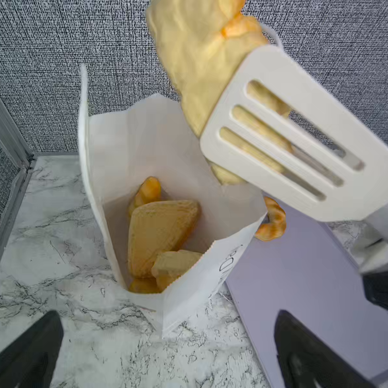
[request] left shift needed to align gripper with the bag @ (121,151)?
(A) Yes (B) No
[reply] (A)
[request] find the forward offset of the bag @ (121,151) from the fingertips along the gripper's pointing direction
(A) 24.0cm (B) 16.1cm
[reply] (A)
